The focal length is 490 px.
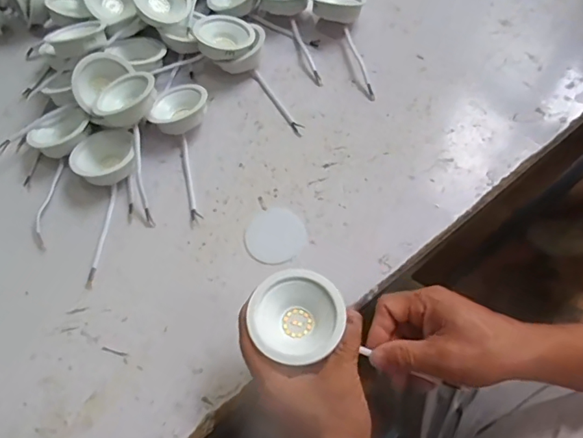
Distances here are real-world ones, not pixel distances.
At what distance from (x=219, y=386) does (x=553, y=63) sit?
50.4cm

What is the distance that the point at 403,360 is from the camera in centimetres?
37.0

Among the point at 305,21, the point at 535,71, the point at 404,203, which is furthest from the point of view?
the point at 305,21

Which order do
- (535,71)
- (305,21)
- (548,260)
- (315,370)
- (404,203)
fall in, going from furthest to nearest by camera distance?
(548,260) > (305,21) > (535,71) > (404,203) > (315,370)

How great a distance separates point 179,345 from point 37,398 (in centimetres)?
13.1

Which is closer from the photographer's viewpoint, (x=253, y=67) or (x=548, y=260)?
(x=253, y=67)

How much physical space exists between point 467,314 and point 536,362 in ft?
0.19

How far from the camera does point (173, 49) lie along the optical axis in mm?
590

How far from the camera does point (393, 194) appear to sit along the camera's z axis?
50.8 cm

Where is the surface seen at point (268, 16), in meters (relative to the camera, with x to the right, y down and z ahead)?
(-0.030, -0.263, 0.619)

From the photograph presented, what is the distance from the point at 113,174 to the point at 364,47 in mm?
332

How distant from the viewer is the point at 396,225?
0.49 m

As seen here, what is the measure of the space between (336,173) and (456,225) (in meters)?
0.13

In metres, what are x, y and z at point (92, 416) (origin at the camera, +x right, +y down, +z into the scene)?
(-0.172, 0.169, 0.432)

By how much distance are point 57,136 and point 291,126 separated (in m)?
0.26

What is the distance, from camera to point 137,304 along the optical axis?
1.557 ft

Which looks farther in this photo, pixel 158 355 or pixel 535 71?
pixel 535 71

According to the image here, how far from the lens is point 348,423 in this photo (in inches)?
13.32

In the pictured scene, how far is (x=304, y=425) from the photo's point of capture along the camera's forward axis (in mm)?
345

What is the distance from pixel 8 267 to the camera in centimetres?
49.7

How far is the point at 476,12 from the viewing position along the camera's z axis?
611mm

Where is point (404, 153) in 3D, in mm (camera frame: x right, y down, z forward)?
(122, -72, 528)

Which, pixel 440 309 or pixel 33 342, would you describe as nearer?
pixel 440 309
